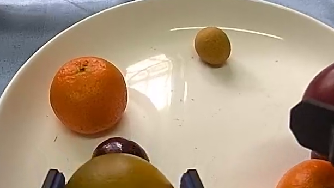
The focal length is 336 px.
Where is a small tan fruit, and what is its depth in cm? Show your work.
Position in the image: (212, 46)
Edges: (203, 27), (223, 66)
Size in the image = sqrt((223 - 203)^2 + (66 - 27)^2) = 44 px
True size ≈ 3.0 cm
Depth = focal length * true size / size in the image = 336 * 3.0 / 44 = 22.9 cm
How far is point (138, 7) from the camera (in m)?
0.249
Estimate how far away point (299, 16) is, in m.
0.225
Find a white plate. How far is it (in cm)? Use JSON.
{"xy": [235, 21], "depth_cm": 24.6}
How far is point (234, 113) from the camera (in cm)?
20.3
